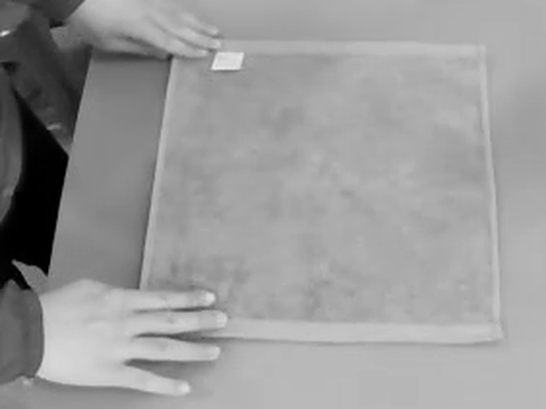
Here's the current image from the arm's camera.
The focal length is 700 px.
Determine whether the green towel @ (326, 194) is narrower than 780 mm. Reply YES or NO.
YES

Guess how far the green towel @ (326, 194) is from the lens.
697 mm

